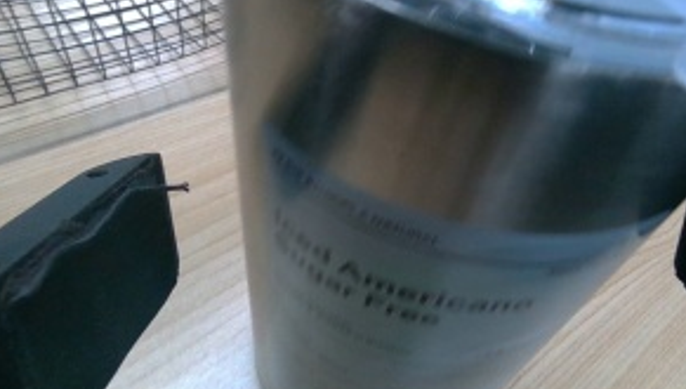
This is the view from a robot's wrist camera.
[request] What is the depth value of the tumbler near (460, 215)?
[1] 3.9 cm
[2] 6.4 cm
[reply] [2]
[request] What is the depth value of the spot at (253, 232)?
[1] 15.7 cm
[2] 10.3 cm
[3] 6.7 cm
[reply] [2]
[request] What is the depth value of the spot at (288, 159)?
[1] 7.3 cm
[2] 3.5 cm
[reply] [1]
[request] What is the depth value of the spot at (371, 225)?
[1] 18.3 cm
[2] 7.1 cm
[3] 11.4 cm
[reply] [2]
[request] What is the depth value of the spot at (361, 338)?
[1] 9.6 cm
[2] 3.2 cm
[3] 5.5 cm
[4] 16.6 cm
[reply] [1]
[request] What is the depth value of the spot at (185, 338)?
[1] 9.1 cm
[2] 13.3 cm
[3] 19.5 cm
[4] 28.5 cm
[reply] [3]
